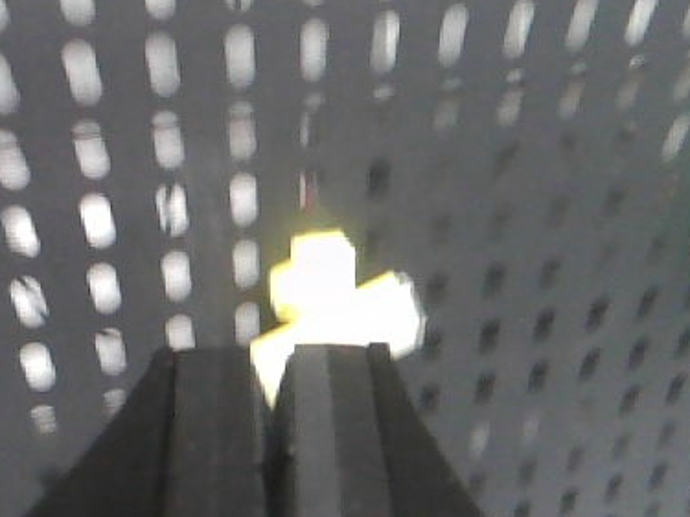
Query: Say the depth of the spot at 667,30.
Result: 215 mm
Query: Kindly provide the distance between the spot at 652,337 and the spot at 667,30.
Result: 88 mm
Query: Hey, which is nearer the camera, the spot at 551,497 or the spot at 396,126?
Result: the spot at 396,126
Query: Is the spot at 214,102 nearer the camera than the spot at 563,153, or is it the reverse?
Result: the spot at 214,102
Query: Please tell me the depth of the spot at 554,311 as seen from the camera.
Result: 244 mm
